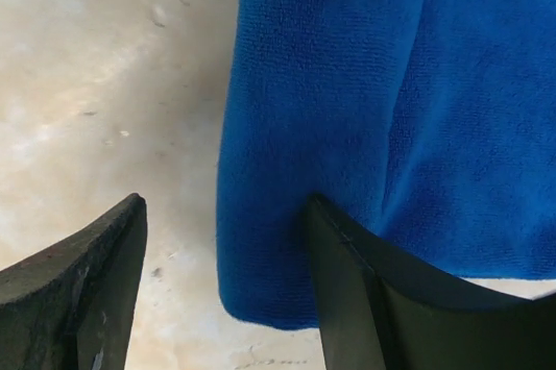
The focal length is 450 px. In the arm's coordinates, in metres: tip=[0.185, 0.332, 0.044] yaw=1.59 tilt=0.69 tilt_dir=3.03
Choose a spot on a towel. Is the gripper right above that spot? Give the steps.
Towel: pixel (440, 93)
Going straight down, the gripper lands at: (228, 202)
Offset right in the picture ≈ 0.080 m
Offset up in the picture ≈ 0.034 m
Picture right, in the arm's axes = (cos(yaw), sin(yaw)) = (cos(1.59), sin(1.59)) = (-0.019, 1.000)
Picture up, in the arm's axes = (-sin(yaw), cos(yaw)) = (-1.000, -0.019)
Move = offset right × picture right + offset up × picture up = 0.080 × (-0.019, 1.000) + 0.034 × (-1.000, -0.019) = (-0.036, 0.079) m
Target = tip + move = (0.185, 0.332) + (-0.036, 0.079) = (0.149, 0.411) m
Length of the move = √((-0.036)² + 0.079²) = 0.087 m
Lined up (within 0.02 m)? 0.087 ≥ 0.02, so no
